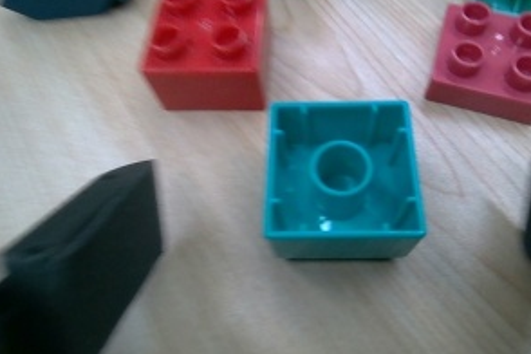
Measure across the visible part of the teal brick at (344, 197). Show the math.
True span ≈ 3.4 cm
Edge pixels: (344, 103), (344, 257)
Span in pixels = 257 - 103 = 154 px
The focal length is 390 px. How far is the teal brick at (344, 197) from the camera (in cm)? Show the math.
Distance = focal length × true span / span in pixels = 390 × 3.4 / 154 = 8.6 cm
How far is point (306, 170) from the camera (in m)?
0.098
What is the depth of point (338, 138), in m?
0.099
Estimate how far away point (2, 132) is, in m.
0.116
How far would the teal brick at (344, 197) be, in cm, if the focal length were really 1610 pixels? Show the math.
Distance = focal length × true span / span in pixels = 1610 × 3.4 / 154 = 35.5 cm
